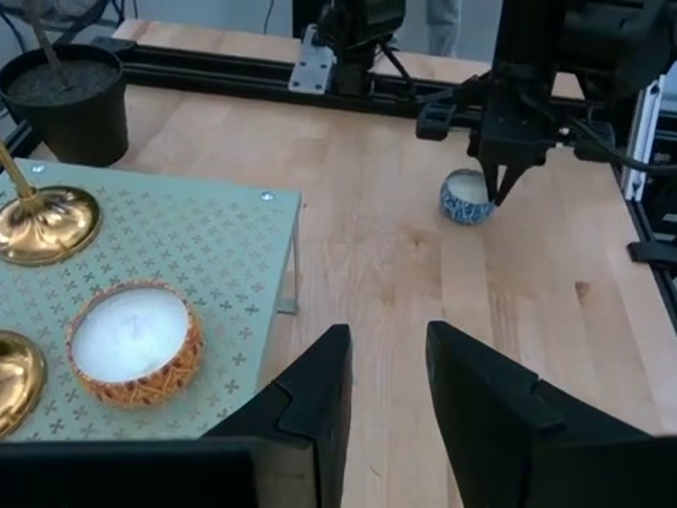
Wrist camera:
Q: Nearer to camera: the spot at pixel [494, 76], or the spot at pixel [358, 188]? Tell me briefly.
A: The spot at pixel [494, 76], it seems.
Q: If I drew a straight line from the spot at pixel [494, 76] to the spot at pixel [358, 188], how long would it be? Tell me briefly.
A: Roughly 19.1 cm in a straight line.
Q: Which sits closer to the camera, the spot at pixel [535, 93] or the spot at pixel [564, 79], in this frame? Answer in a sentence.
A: The nearer one is the spot at pixel [535, 93].
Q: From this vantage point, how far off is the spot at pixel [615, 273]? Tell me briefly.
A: 48.1 cm, roughly.
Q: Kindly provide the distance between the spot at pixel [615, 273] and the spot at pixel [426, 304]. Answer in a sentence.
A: I get 21.5 cm.
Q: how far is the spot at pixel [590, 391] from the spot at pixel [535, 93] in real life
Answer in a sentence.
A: The distance is about 26.5 cm.
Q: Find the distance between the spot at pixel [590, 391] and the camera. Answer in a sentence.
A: It's about 39.6 cm away.
